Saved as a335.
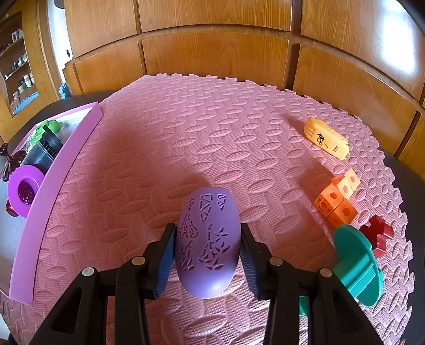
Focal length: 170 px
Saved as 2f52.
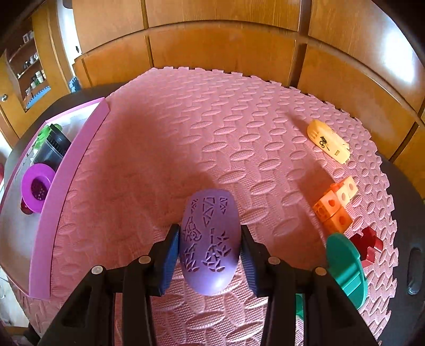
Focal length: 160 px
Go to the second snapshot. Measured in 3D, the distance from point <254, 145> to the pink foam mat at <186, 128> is three inches.
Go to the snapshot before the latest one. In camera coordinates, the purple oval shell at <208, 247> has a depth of four inches.
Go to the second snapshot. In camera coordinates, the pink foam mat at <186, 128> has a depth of eight inches.
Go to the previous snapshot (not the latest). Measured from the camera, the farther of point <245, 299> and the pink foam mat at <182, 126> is the pink foam mat at <182, 126>.
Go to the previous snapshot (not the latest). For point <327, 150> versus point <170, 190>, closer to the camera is point <170, 190>.
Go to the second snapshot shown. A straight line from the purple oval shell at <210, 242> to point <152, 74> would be sixteen inches long.
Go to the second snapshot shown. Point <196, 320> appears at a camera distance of four inches.
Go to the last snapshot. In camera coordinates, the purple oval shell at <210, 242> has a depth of four inches.
